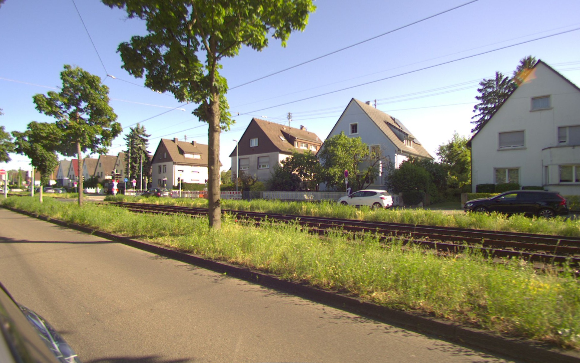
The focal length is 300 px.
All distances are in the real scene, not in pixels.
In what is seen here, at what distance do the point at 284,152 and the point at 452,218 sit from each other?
1190 inches

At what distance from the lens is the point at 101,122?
50.2 feet

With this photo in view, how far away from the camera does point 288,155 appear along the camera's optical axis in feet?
137

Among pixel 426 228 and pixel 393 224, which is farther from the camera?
pixel 393 224

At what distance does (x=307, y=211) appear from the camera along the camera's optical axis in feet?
52.5

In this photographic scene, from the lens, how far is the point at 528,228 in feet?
32.6

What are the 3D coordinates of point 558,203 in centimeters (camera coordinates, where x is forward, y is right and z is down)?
(1477, 1339, 108)

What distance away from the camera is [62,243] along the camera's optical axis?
8.10m

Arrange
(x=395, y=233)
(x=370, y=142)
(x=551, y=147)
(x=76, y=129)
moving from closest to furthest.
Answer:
(x=395, y=233) → (x=76, y=129) → (x=551, y=147) → (x=370, y=142)

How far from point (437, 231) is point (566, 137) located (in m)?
19.7

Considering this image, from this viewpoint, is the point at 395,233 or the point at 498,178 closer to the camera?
the point at 395,233

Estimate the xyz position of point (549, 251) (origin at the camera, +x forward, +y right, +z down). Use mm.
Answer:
(7365, 6438, 1692)

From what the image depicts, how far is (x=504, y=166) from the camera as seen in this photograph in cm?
2435

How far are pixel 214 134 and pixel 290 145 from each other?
3688 cm

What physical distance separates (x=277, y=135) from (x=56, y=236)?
36435 millimetres

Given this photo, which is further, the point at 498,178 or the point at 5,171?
the point at 5,171

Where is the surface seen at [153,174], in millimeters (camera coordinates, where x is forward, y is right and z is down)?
(63903, -27879, -1327)

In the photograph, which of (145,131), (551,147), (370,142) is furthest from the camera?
(145,131)

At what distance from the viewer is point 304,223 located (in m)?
14.0

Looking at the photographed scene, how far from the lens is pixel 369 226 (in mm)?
12176

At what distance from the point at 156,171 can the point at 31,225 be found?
5345 cm

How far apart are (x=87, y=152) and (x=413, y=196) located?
2148 cm

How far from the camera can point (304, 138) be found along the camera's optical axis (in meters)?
49.1
